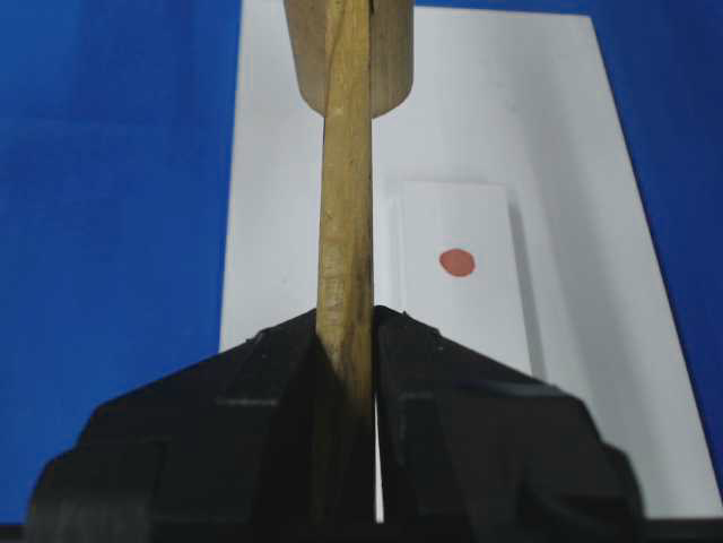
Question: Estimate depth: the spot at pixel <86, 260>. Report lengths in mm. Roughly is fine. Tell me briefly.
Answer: About 364 mm from the camera.

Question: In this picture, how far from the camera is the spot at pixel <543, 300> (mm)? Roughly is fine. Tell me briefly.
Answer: Maybe 371 mm.

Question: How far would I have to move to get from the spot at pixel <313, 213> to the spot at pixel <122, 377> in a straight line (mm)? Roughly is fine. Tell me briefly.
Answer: Around 126 mm.

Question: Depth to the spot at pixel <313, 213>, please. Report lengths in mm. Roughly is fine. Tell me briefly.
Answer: Depth: 384 mm.

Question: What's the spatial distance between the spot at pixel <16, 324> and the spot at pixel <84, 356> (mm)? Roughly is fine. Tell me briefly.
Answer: Approximately 37 mm.

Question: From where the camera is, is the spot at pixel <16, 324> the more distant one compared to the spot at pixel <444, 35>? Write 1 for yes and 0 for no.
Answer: 0

